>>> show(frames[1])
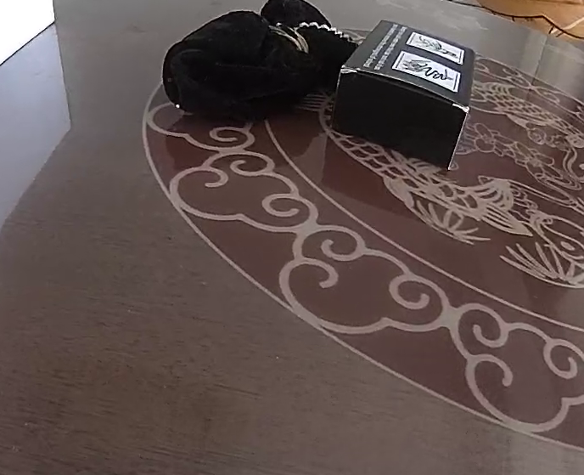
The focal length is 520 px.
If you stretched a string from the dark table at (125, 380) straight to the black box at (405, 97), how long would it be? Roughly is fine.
16 cm
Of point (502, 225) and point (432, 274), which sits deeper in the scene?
Point (502, 225)
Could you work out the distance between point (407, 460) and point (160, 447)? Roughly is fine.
6 cm
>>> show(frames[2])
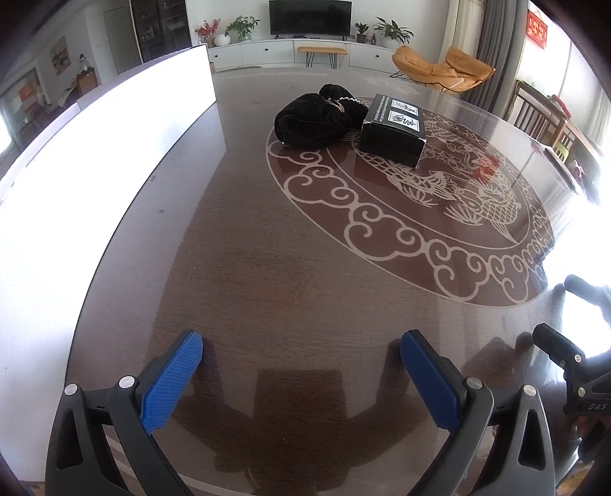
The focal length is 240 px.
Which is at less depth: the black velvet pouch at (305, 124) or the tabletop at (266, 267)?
The tabletop
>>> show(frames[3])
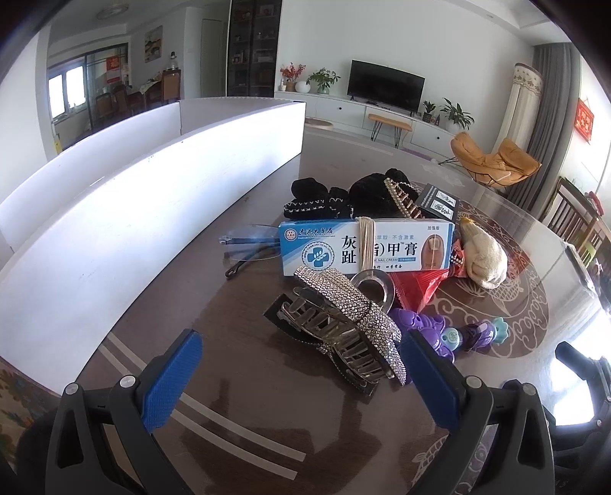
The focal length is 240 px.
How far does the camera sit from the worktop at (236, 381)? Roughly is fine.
14 cm
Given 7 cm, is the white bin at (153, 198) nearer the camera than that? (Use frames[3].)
Nope
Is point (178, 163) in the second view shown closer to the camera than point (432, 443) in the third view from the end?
Nope
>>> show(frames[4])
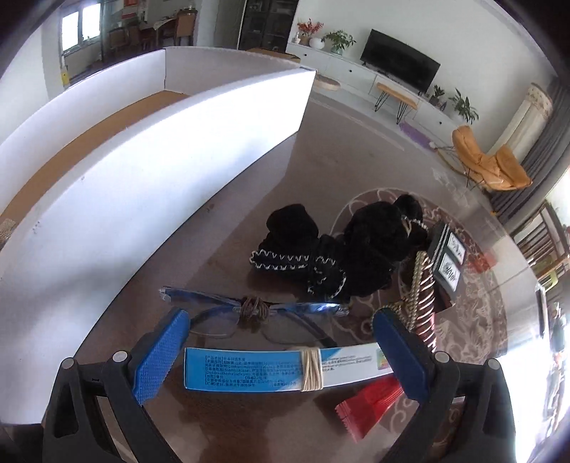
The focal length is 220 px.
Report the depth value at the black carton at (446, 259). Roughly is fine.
18 cm
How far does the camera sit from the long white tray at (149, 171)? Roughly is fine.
11 cm
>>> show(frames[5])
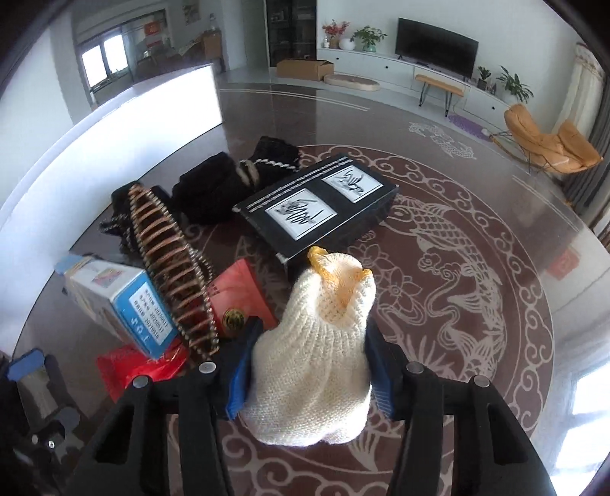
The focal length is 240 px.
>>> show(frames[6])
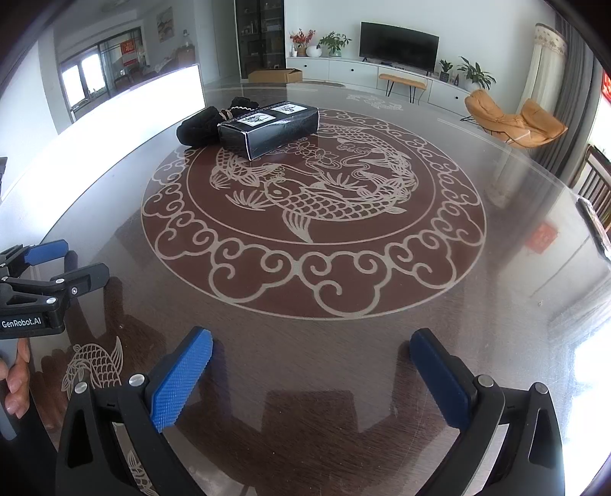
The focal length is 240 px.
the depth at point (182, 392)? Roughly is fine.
7 cm
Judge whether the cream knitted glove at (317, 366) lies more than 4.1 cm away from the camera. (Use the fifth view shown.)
Yep
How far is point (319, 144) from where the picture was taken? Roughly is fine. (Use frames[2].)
20 cm
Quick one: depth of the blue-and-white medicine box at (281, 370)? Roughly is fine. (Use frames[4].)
10 cm
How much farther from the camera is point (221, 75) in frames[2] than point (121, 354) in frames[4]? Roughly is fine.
34 cm
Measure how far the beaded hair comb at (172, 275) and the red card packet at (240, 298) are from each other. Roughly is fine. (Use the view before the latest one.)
4 cm
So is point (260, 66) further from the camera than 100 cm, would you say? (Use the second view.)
Yep
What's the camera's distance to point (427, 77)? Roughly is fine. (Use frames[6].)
166 cm
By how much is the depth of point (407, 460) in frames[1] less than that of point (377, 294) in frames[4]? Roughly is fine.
6 cm
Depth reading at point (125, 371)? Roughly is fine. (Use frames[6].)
10 cm
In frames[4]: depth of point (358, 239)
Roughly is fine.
15 cm
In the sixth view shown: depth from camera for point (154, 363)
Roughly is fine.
10 cm
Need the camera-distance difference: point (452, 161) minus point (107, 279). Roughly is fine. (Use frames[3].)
154 cm
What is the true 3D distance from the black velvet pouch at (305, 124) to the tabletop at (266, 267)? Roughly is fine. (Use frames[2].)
13 cm
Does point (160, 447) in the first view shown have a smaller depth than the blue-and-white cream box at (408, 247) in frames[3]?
Yep
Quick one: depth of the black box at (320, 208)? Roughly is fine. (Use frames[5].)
14 cm
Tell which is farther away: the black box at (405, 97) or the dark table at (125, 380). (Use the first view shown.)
The black box
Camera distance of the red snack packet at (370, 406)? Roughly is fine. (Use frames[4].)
11 cm
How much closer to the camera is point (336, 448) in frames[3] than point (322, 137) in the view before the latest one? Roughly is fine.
15 cm
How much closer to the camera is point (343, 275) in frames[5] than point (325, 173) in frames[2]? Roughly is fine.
7 cm
